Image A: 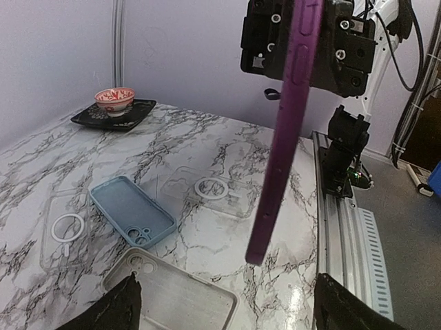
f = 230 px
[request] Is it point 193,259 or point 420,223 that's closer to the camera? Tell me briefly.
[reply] Should be point 193,259.
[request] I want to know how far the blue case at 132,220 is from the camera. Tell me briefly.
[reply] 315 mm or so.
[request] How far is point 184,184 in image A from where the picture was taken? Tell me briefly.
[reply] Depth: 396 mm.
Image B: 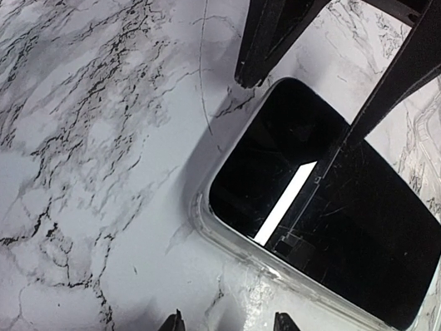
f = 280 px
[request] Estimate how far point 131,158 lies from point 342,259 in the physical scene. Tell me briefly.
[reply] About 100 mm apart.
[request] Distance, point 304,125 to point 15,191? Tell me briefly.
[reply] Straight line: 124 mm.
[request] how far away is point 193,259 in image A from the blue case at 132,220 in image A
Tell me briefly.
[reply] That's roughly 107 mm.
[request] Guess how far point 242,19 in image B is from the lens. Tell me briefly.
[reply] 157 mm.
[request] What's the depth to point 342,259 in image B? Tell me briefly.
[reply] 109 mm from the camera.
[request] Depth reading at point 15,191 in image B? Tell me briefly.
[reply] It's roughly 95 mm from the lens.
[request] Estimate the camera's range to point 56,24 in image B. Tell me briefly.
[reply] Point 56,24 in image B sits about 121 mm away.
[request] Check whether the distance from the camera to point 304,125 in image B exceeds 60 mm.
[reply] Yes
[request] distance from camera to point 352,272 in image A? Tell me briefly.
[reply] Estimated at 285 mm.
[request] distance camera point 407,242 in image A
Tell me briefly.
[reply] Roughly 339 mm from the viewpoint.
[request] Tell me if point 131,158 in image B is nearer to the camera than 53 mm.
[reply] No
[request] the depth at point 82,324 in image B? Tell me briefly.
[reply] 88 mm.
